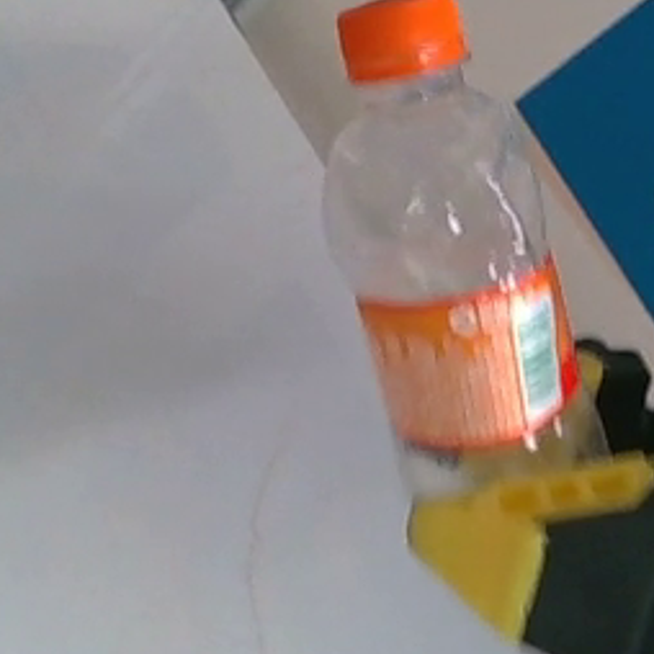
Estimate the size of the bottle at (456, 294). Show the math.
Physical size ~ 12.0 cm
Opposite edges: (370, 4), (507, 463)
Apparent size = sqrt((507 - 370)**2 + (463 - 4)**2) = 479 px
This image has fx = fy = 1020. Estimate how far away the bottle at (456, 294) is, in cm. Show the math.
Distance from the camera = focal length * physical size / apparent size = 1020 * 12.0 / 479 = 25.6 cm
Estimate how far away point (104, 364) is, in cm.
50.4
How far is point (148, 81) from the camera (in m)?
0.66
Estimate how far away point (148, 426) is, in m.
0.50
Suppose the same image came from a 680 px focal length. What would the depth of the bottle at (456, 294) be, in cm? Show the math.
Distance from the camera = focal length * physical size / apparent size = 680 * 12.0 / 479 = 17.0 cm
